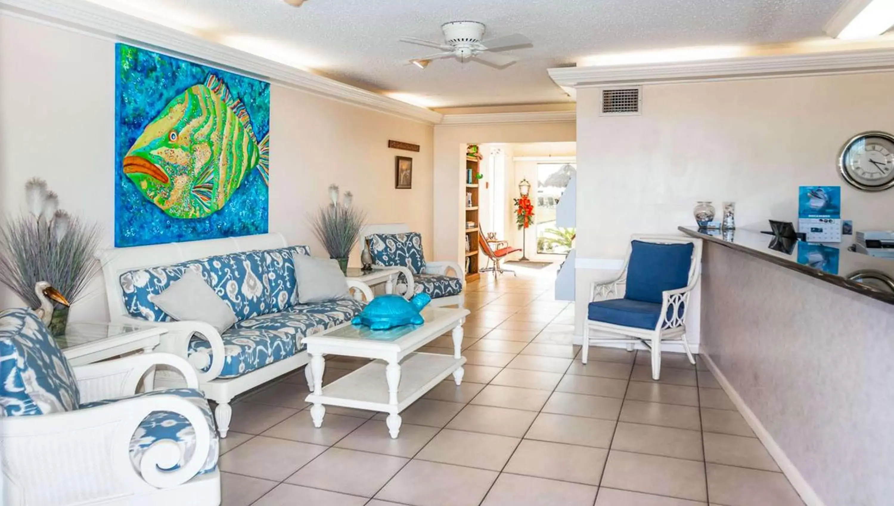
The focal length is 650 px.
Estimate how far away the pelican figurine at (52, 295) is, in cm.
305.7
